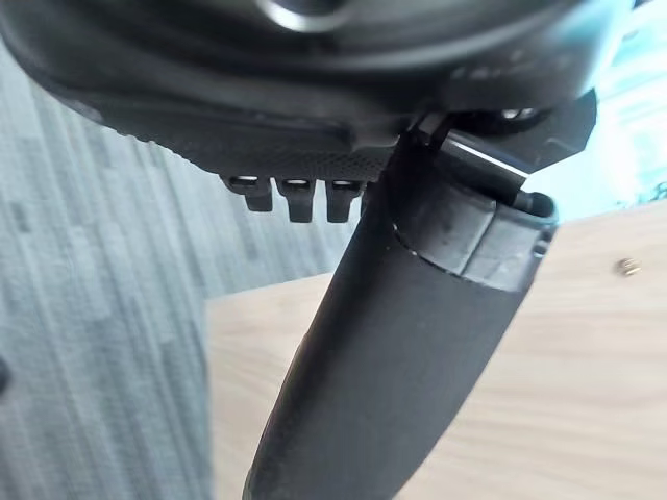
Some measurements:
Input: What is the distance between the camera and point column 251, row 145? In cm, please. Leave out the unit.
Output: 6.6
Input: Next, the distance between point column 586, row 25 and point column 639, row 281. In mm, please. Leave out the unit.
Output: 147
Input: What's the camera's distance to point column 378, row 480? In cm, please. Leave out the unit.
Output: 6.2
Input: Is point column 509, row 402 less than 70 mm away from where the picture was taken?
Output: no
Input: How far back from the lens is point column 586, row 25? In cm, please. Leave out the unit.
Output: 4.0
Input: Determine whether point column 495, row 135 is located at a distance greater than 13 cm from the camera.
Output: no
